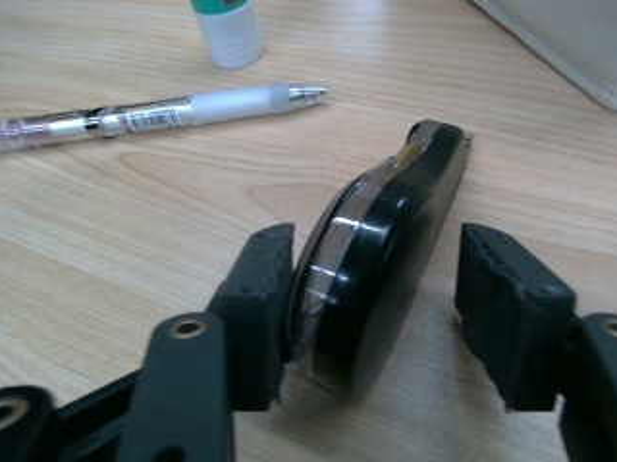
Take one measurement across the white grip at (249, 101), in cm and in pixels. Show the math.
Physical size ≈ 3.8 cm
Opposite edges: (191, 110), (289, 96)
Size in pixels = √((289 − 191)² + (110 − 96)²) = 99 px
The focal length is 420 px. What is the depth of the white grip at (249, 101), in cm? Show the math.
Distance = focal length × physical size ÷ size in pixels = 420 × 3.8 ÷ 99 = 16.1 cm
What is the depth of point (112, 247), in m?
0.14
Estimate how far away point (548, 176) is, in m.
0.14
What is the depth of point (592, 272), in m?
0.12
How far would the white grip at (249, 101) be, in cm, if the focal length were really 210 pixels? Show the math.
Distance = focal length × physical size ÷ size in pixels = 210 × 3.8 ÷ 99 = 8.1 cm
